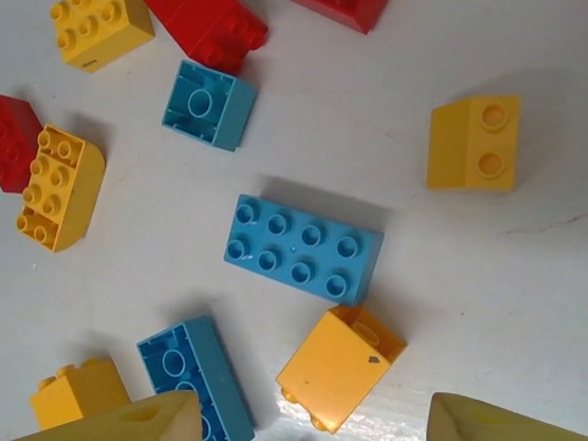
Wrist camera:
(1) How much more depth does point (61, 23) have than point (514, 122)? Use a full sentence.
Solution: The depth of point (61, 23) minus the depth of point (514, 122) comes out to 0.098 metres.
(2) How much more depth does point (287, 74) have than the desk near (554, 319)? Use a full sentence.
Solution: The depth of point (287, 74) minus the depth of the desk near (554, 319) comes out to 0.049 metres.
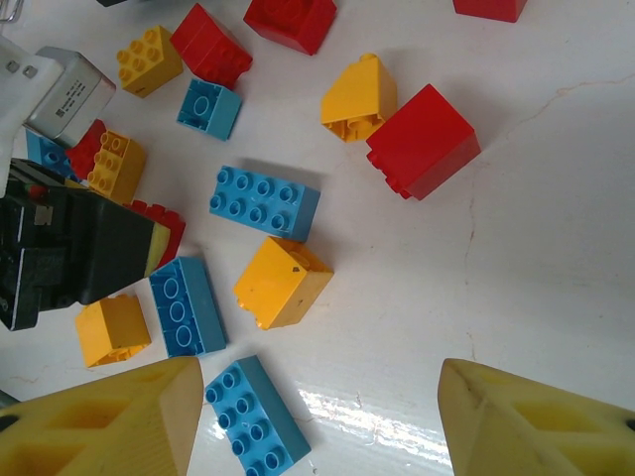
(3) How much more depth does point (124, 166) have than the scattered legos near (265, 203)? Use a full sentence.
Solution: The depth of point (124, 166) minus the depth of the scattered legos near (265, 203) comes out to 0.069 metres.
(4) How much more depth does point (234, 49) have than point (360, 365)? Use a full sentence.
Solution: The depth of point (234, 49) minus the depth of point (360, 365) comes out to 0.041 metres.
